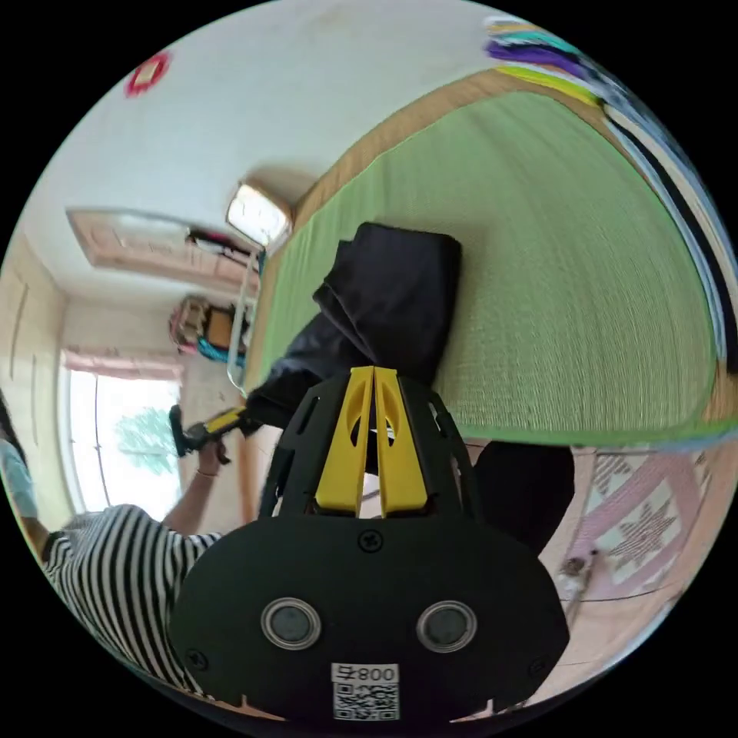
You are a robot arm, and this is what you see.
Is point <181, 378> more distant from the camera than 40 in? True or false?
true

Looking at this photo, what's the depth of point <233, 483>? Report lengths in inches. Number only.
108.7

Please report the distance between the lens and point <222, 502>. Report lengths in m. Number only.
2.585

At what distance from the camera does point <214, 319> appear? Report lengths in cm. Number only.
212.3

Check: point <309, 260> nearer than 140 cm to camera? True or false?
true

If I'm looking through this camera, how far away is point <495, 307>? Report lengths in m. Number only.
0.229

